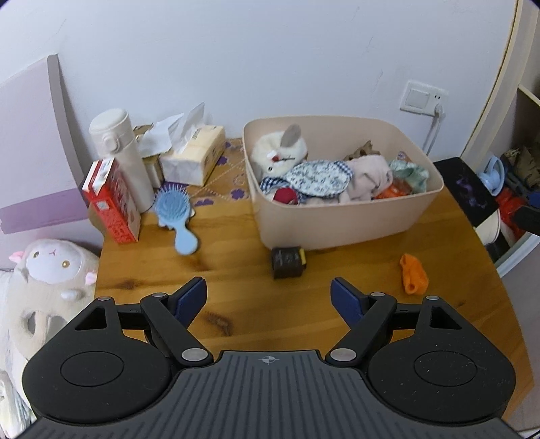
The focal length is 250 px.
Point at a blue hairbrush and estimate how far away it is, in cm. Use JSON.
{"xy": [176, 212], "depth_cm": 37.5}
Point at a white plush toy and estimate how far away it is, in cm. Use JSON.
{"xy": [278, 150], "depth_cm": 39.7}
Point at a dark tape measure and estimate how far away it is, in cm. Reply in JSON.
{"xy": [287, 262], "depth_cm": 32.7}
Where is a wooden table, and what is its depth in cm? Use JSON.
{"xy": [236, 270], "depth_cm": 34.3}
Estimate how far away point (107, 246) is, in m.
0.348
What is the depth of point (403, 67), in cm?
45.5
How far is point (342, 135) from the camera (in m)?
0.439
